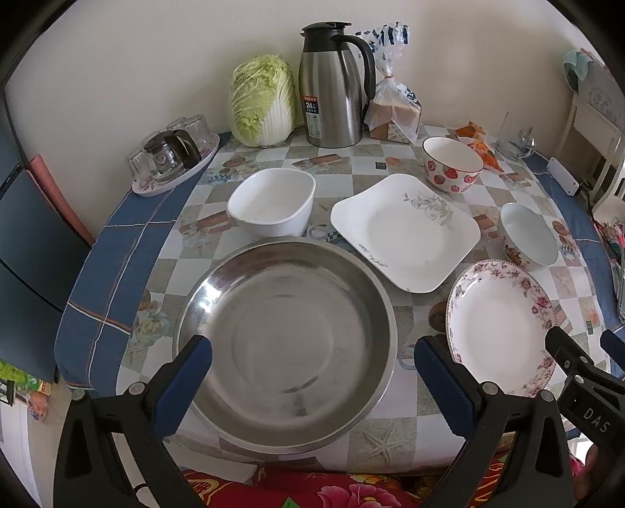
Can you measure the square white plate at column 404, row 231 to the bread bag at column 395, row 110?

10.9 in.

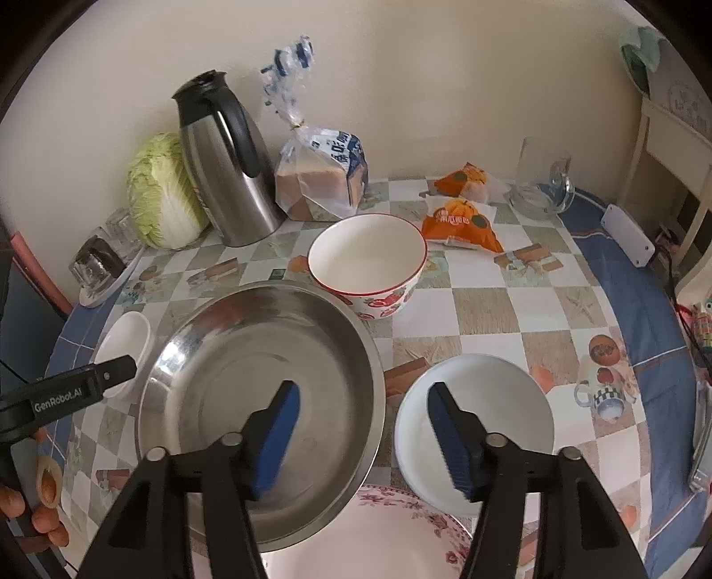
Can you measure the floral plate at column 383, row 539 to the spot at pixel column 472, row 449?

6.2 in.

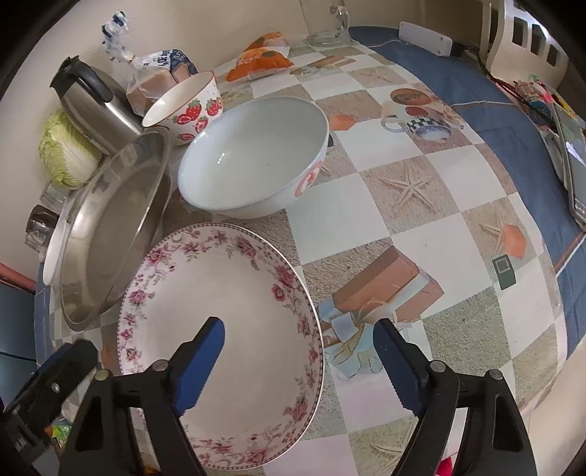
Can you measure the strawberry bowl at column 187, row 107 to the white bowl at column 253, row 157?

4.6 in.

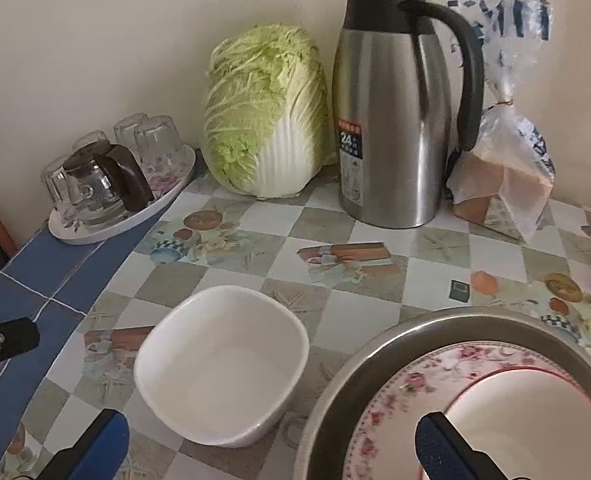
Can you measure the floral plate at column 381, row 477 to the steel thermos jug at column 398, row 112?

11.9 in.

